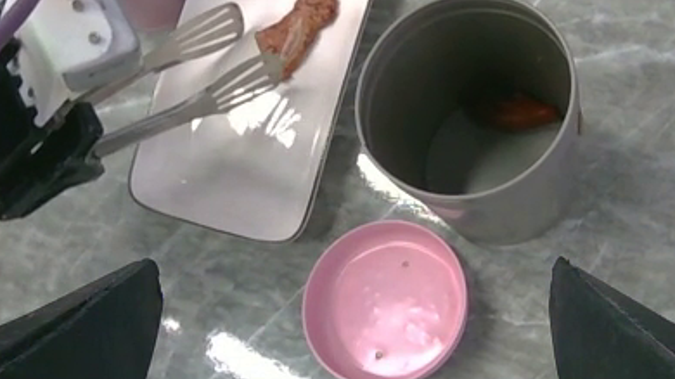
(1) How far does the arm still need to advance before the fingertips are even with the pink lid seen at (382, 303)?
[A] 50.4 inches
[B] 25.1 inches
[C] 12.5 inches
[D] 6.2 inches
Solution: D
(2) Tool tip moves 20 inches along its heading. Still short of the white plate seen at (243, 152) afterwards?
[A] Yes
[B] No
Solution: B
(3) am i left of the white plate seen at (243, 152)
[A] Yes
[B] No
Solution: B
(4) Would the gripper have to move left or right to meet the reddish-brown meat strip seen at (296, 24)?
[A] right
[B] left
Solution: B
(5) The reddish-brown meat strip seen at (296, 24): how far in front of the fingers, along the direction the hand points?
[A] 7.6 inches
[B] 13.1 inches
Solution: B
